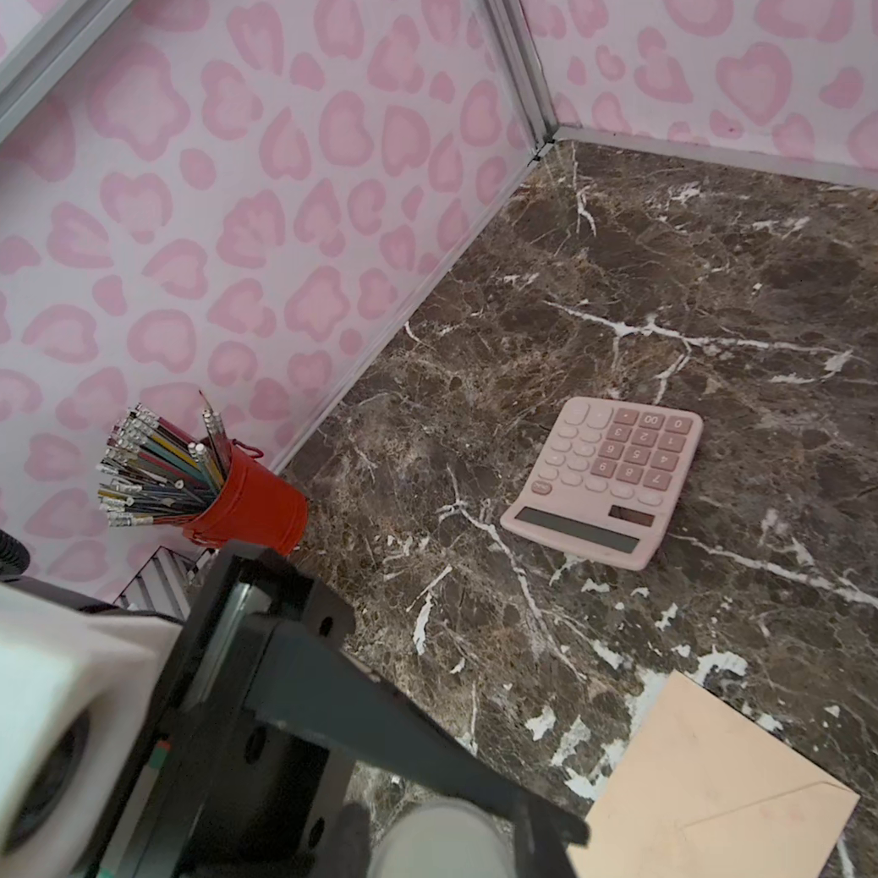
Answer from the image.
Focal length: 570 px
1. Which way is the pink calculator located at (594, 506), left or right of the gripper jaws?
right
2. How far back from the lens is the pink calculator located at (594, 506) (centimetres)? Leave out the unit.
44.5
